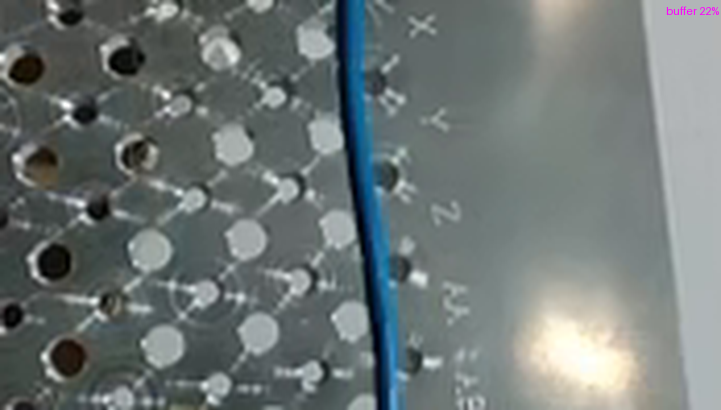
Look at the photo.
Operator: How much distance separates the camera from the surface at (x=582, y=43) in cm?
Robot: I'd say 27.4cm.
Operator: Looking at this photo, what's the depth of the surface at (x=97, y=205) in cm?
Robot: 25.9cm.
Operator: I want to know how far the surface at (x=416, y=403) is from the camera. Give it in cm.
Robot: Depth: 26.3cm.
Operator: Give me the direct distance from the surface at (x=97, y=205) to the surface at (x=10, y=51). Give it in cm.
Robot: Close to 3.5cm.
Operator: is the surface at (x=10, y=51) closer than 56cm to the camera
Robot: Yes.
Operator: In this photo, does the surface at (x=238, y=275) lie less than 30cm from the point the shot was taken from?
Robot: Yes.
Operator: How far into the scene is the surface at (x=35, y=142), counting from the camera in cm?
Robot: Roughly 25.7cm.
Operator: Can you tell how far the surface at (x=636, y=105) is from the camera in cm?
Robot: 27.4cm from the camera.
